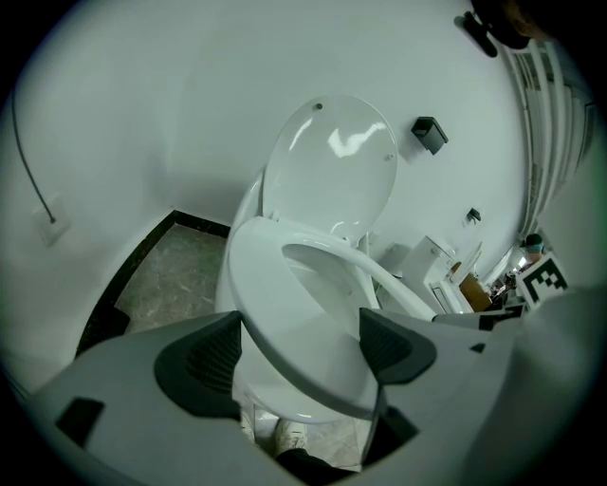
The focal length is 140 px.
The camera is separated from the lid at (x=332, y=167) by 13.8 inches.
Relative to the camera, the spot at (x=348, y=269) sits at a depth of 14.9 inches.
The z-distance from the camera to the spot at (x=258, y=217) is 13.6 inches.
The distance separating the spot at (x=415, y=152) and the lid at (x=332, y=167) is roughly 26.0 inches.
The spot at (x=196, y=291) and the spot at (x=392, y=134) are 35.5 inches apart.
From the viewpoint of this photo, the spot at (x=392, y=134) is 12.5 inches away.
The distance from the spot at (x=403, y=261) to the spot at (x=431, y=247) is 8.6 inches.
